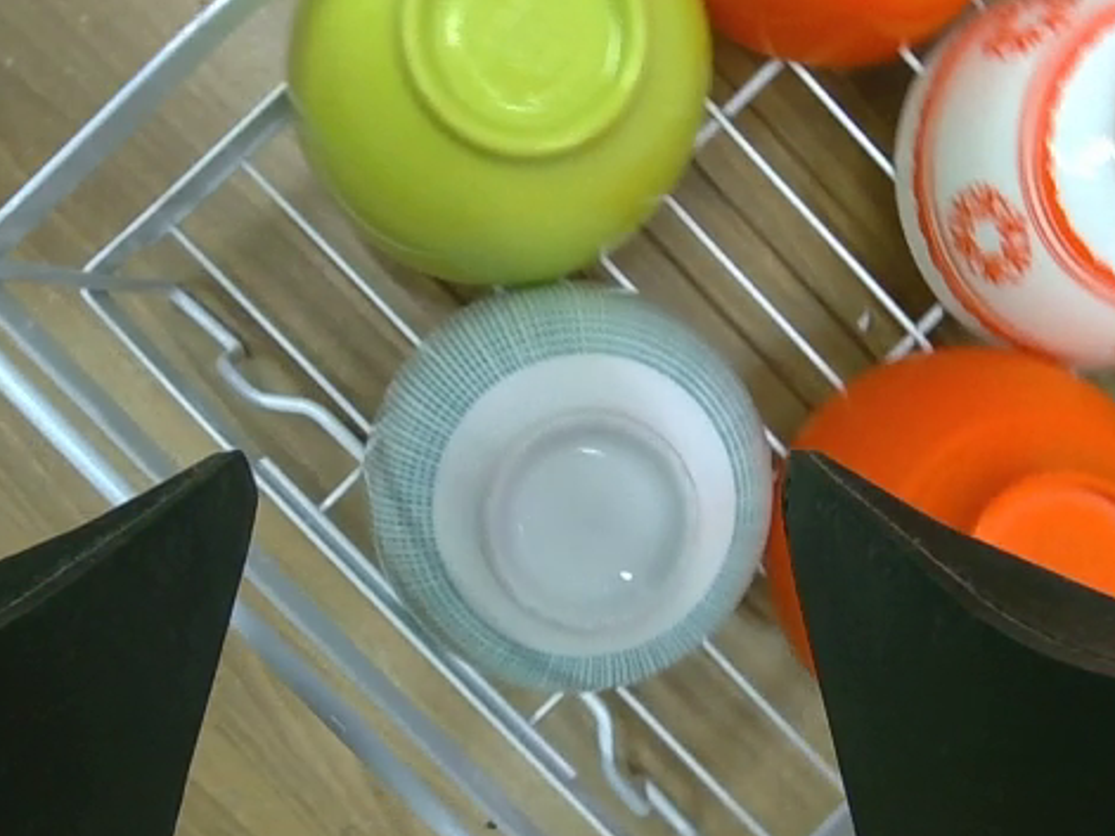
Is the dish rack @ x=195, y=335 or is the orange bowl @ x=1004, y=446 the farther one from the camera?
dish rack
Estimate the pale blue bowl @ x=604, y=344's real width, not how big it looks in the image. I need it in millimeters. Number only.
102
